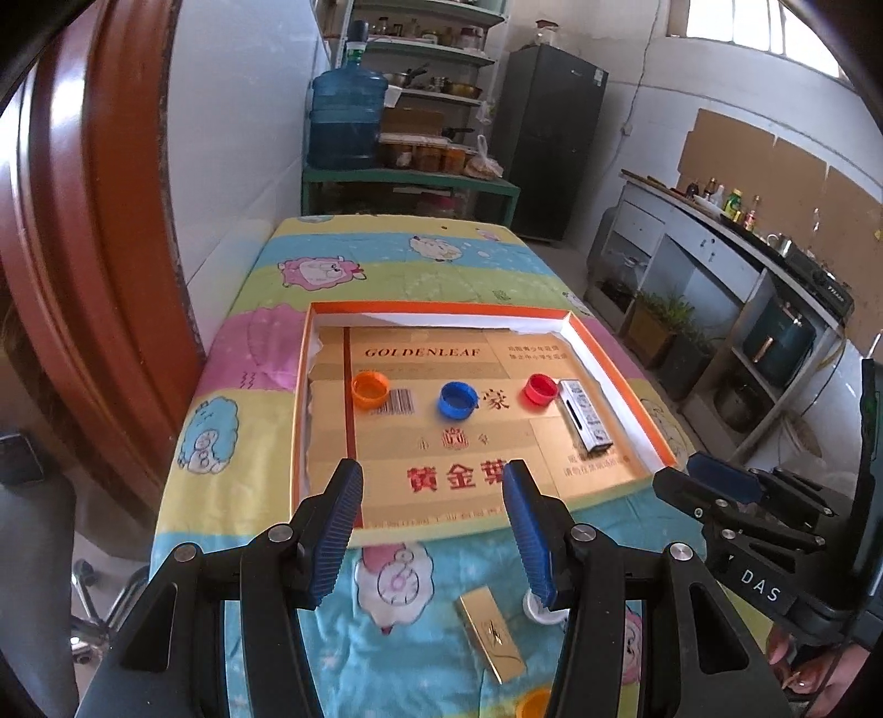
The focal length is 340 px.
[request] Is the pixel column number of the tray @ (618, 381) lower than that of the image's centre column?
[A] yes
[B] no
[reply] [B] no
[request] If the white box @ (585, 413) were shoved to the left across the picture, would it head toward the edge or the middle?
[A] the edge
[B] the middle
[reply] [B] the middle
